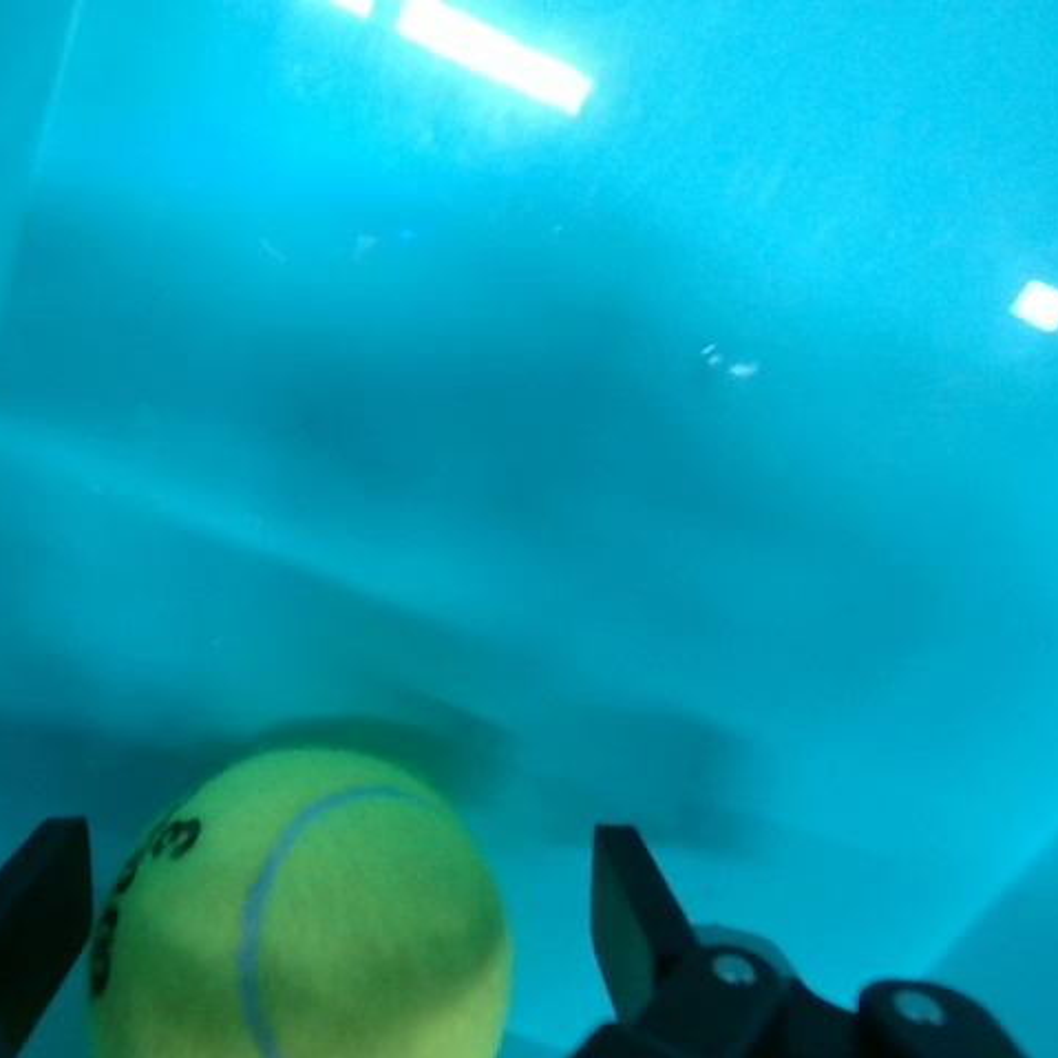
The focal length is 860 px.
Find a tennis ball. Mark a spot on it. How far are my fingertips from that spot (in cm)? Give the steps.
Where the fingertips would meet: at (349, 844), depth ≈ 16.4 cm
Tennis ball: at (308, 911), depth ≈ 12.7 cm
Forward = object depth - fingertip depth = 12.7 - 16.4 = -3.7 cm
Right of the fingertips ≈ -0.4 cm
Down from the fingertips ≈ -0.3 cm
Distance = √(forward² + right² + down²) = √((-3.7)² + (-0.4)² + (-0.3)²) = 3.7 cm
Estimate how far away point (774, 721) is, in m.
0.16
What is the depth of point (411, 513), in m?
0.14
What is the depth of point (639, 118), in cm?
12.1
